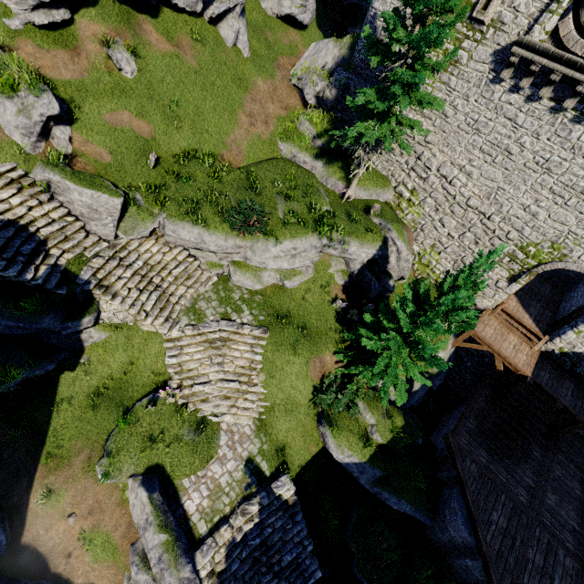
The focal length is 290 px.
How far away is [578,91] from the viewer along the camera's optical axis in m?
10.9

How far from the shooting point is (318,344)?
44.3 feet

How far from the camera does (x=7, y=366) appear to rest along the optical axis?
961cm

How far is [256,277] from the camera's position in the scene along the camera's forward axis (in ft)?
46.2

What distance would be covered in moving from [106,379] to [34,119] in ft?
31.8

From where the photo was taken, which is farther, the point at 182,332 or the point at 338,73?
the point at 338,73

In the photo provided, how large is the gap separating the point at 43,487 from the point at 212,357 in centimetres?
692

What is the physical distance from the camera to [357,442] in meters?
12.4

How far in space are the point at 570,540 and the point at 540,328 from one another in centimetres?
911

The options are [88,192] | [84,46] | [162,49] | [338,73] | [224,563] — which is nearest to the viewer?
[224,563]

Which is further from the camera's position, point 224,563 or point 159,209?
point 159,209

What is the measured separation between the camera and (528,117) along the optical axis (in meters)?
12.4

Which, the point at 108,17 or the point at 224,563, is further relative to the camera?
the point at 108,17

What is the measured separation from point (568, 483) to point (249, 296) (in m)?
16.8

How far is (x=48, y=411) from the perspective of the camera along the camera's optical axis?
1092cm

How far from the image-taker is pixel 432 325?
964 cm

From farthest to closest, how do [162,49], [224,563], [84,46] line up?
[162,49], [84,46], [224,563]

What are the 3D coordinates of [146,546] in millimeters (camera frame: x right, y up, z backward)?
(-4533, -7914, -9094)

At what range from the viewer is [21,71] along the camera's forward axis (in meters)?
10.2

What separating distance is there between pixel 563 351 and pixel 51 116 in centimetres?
2442

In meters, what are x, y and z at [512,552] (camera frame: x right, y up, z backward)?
(8.13, -9.61, -10.77)

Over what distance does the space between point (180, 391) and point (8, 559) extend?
22.6 feet

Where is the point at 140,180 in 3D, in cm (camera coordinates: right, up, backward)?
(-661, 486, -1270)
